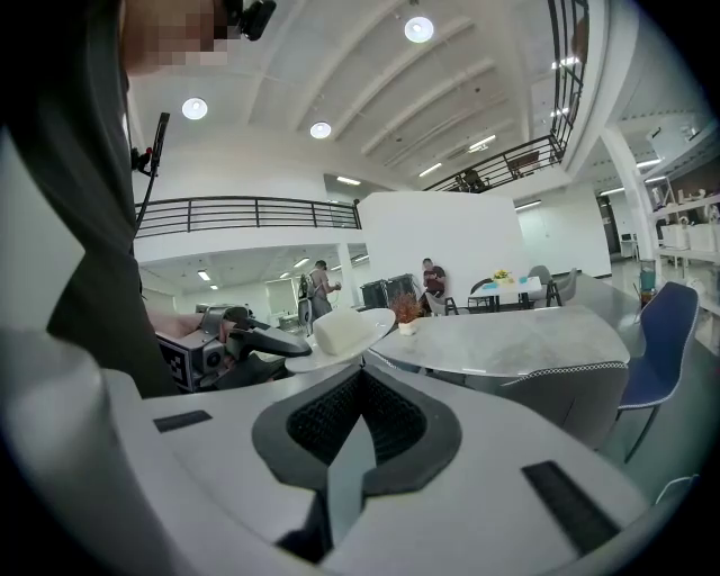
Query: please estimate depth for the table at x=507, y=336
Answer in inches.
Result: Roughly 23.6 inches.
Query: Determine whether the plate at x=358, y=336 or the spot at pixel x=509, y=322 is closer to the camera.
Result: That's the plate at x=358, y=336.
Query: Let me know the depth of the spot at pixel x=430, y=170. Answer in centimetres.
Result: Approximately 693.0 centimetres.
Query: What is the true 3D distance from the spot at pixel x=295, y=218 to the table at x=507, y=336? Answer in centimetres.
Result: That's roughly 469.7 centimetres.
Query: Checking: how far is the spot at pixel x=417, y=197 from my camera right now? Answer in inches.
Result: The depth is 149.5 inches.
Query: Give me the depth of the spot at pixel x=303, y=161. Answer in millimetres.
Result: The spot at pixel x=303, y=161 sits about 4534 millimetres away.
